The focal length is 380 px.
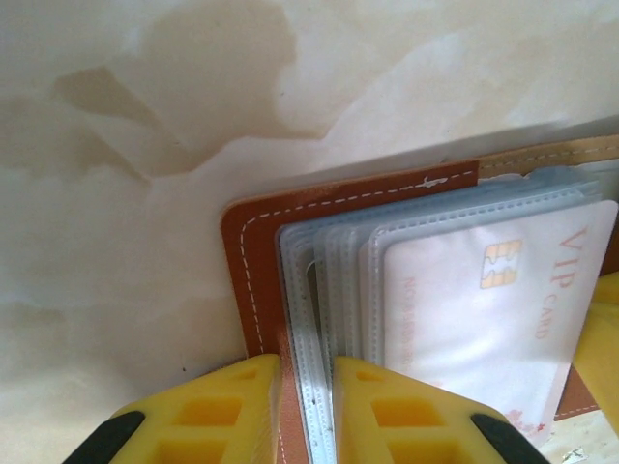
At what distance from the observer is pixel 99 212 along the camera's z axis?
0.232 feet

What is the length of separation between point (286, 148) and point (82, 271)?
47 mm

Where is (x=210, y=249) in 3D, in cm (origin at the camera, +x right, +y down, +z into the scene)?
(-1.9, 0.3, 8.0)

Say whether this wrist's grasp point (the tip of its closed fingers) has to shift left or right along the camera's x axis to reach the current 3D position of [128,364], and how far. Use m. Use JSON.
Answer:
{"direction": "left", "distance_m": 0.041}

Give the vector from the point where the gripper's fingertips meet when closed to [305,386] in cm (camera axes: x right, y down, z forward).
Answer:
(0.0, 0.4, 0.2)

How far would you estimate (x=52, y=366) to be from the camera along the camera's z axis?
0.270 feet

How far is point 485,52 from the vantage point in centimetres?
7.7

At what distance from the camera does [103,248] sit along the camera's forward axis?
0.074 meters

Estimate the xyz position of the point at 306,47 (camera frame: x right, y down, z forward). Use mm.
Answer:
(1, -34, 68)

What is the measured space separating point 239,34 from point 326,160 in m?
0.028

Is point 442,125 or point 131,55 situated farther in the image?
point 442,125

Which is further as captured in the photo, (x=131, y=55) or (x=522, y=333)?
(x=522, y=333)

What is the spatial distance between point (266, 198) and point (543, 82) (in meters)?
0.067

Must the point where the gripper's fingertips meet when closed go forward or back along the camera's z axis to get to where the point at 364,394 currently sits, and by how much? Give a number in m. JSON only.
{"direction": "back", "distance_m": 0.023}

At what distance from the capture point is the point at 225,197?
0.250ft

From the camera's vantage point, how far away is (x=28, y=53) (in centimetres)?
5.8

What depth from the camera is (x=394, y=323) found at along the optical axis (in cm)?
8.5

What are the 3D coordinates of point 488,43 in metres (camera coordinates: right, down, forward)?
(0.038, -0.039, 0.076)

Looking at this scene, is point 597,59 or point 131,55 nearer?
point 131,55

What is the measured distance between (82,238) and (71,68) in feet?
0.099

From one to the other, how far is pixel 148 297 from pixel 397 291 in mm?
53

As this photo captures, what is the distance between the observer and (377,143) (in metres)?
0.080

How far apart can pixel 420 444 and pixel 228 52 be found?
0.071 m

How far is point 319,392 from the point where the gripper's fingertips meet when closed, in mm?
8

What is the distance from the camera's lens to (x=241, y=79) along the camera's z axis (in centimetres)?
6.7
